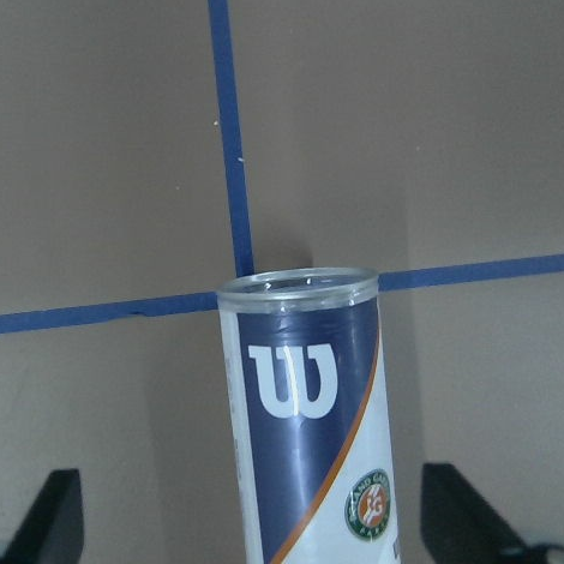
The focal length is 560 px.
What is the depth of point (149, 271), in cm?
29.1
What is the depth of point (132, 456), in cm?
30.1
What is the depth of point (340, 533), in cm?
23.5
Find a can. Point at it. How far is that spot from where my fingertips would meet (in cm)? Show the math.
Where the fingertips would meet: at (247, 477), depth ≈ 16.0 cm
Can: at (301, 329), depth ≈ 22.4 cm
Ahead = object depth - fingertip depth = 22.4 - 16.0 = 6.4 cm
Right of the fingertips ≈ 2.6 cm
Down from the fingertips ≈ -3.6 cm
Straight-line distance = √(ahead² + right² + down²) = √(6.4² + 2.6² + (-3.6)²) = 7.8 cm
